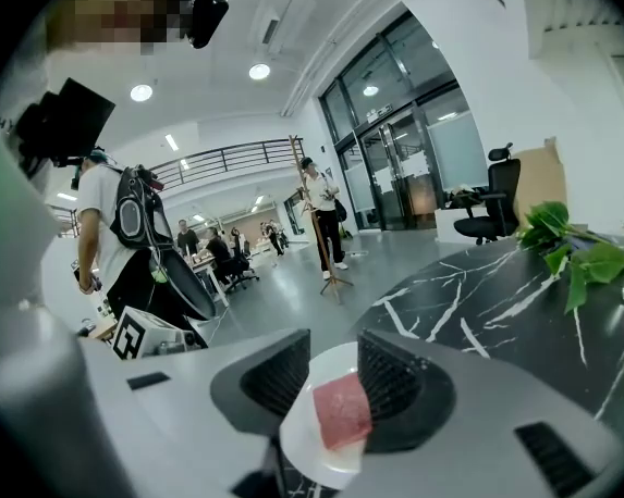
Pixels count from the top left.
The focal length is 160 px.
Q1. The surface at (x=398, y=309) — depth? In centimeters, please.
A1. 23 cm

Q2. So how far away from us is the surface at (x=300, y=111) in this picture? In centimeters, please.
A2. 440 cm

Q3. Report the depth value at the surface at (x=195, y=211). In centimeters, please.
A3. 444 cm

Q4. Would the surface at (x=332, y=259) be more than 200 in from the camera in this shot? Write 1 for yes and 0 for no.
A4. 0

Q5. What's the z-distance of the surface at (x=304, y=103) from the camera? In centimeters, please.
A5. 410 cm

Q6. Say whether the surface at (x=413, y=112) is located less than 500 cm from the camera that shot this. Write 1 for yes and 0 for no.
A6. 1

